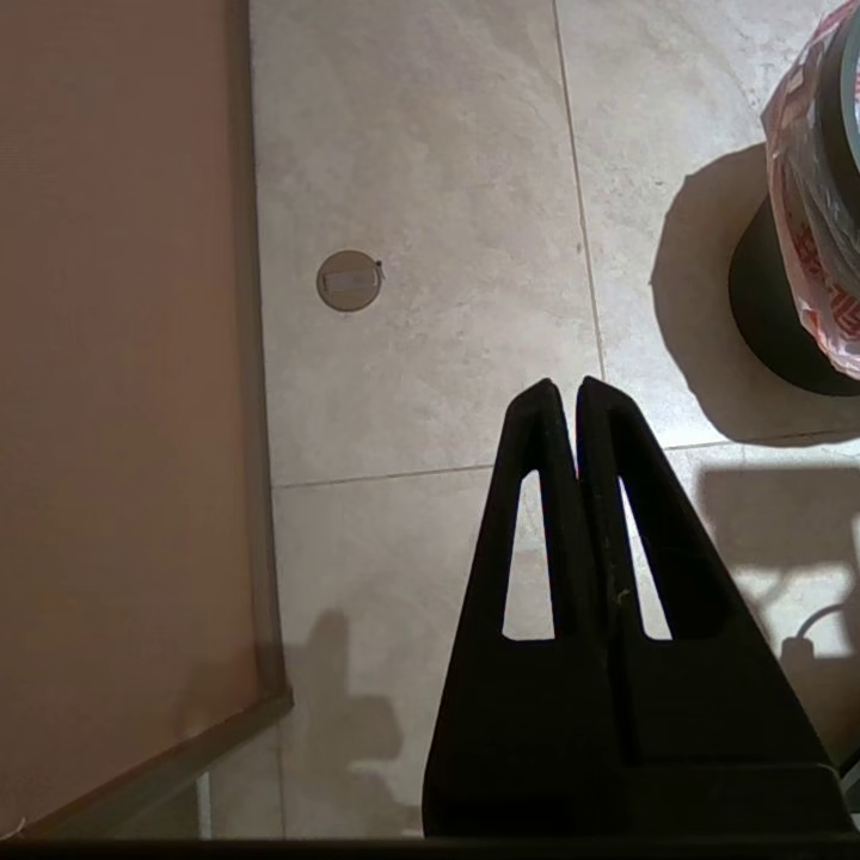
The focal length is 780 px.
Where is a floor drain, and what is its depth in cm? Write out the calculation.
Pixel: (350, 276)
Endpoints: (317, 281), (381, 281)
Size in pixels = 381 − 317 = 64 px
Physical size ≈ 6.0 cm
Depth = focal length × physical size ÷ size in pixels = 780 × 6.0 ÷ 64 = 73.1 cm
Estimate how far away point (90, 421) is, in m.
0.414
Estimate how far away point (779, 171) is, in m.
0.482
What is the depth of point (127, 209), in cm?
46.8
